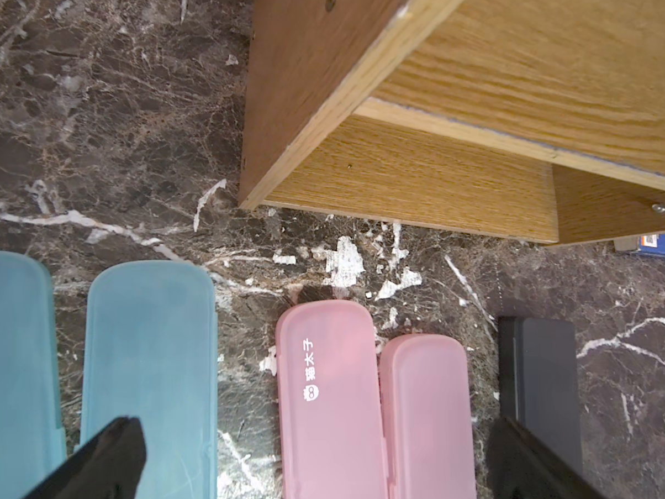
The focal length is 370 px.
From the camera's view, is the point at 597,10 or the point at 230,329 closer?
the point at 597,10

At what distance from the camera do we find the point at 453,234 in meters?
0.35

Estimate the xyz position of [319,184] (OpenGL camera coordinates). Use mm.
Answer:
(-11, 46, -278)

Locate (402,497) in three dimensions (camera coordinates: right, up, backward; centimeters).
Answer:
(4.9, -16.6, -28.0)

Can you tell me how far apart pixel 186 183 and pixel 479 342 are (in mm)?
285

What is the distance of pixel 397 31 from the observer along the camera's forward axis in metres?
0.09

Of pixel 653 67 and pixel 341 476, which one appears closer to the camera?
pixel 653 67

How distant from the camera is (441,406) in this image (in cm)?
30.4

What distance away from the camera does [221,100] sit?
275mm

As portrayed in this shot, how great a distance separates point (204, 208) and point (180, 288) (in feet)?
0.19

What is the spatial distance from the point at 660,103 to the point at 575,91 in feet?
0.21

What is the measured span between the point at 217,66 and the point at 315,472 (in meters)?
0.28

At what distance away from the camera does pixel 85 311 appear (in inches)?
8.91

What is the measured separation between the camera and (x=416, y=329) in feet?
1.07

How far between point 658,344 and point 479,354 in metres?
0.27

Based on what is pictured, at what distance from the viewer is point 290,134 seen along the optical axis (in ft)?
0.52

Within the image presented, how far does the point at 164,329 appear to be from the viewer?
230mm

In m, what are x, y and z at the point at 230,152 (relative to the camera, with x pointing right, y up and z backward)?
(-0.078, 0.069, -0.274)

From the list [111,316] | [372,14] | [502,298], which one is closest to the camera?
[372,14]

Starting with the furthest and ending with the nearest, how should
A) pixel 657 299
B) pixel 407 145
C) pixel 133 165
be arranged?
1. pixel 657 299
2. pixel 407 145
3. pixel 133 165

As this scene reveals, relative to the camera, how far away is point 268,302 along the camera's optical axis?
27.5 cm

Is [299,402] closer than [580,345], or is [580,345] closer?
[299,402]

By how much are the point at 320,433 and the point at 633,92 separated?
256mm
